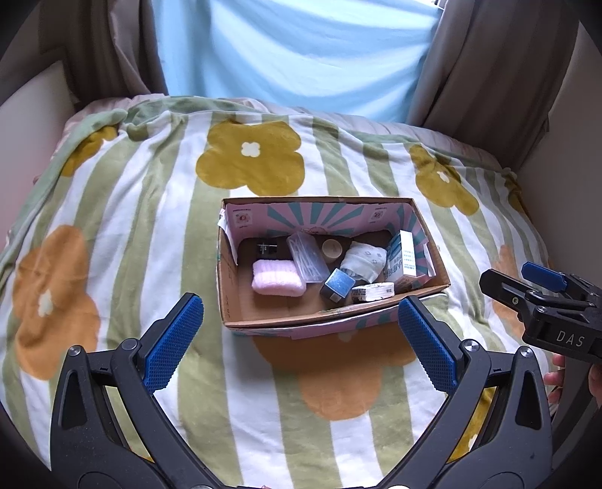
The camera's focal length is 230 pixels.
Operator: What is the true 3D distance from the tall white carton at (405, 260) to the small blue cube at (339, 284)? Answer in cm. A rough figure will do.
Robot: It comes to 11 cm.
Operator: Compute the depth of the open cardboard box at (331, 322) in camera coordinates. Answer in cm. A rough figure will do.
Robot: It's about 29 cm away.
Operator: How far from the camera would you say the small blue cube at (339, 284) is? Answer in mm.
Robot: Maybe 350 mm.
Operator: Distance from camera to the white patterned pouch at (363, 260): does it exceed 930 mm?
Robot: no
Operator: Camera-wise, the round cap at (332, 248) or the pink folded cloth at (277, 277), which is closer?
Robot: That's the pink folded cloth.
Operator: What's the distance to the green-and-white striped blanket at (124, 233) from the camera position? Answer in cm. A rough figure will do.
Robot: Looks like 35 cm.
